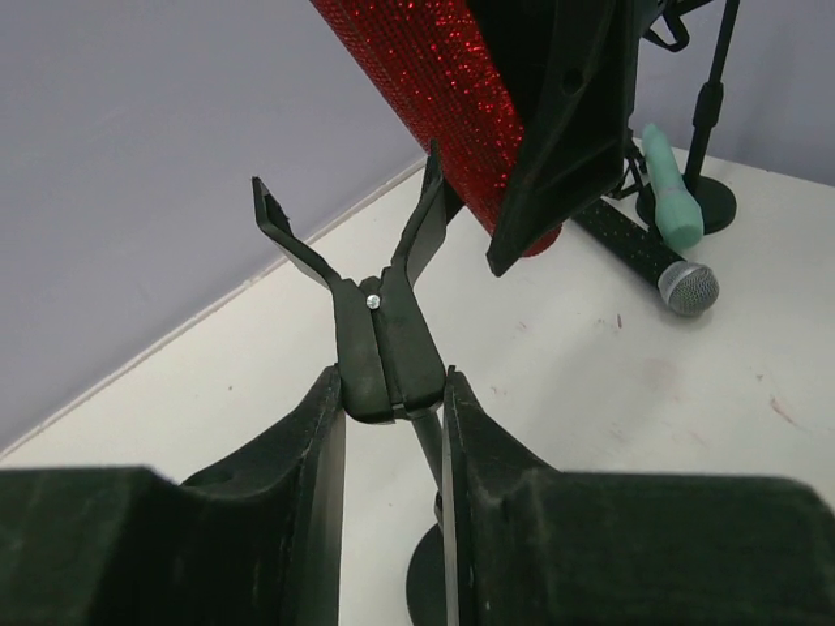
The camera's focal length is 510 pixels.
The forward offset of the clip seen at <379, 327> from the gripper's fingertips along the gripper's pointing direction is 0.5 centimetres.
From where the picture was taken, the red microphone seen at <445, 91> is about 17.2 centimetres away.
The horizontal offset in the image from the tool tip to the clip seen at <379, 327> is 0.5 centimetres left.
I need to move sideways to line up with the red microphone seen at <445, 91>, and the move is 1.5 centimetres right.
